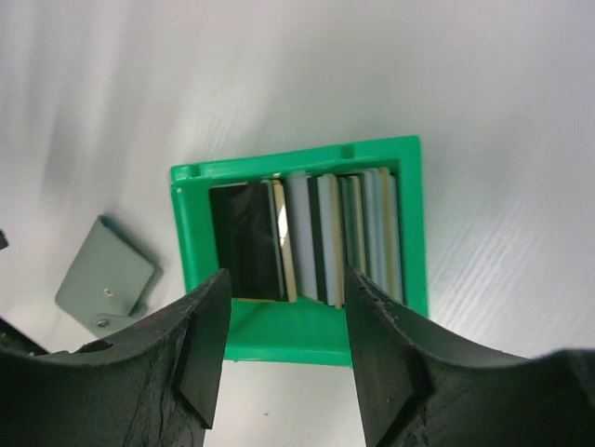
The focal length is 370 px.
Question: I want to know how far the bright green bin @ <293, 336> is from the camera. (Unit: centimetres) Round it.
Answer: 23 cm, roughly.

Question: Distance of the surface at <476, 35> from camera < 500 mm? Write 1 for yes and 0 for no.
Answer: 1

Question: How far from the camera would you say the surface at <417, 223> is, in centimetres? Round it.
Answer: Looks like 18 cm.

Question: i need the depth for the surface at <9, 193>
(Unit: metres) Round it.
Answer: About 0.37 m from the camera.

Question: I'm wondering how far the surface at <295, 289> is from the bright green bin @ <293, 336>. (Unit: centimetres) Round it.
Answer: It comes to 4 cm.

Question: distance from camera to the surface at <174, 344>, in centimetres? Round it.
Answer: That's 8 cm.

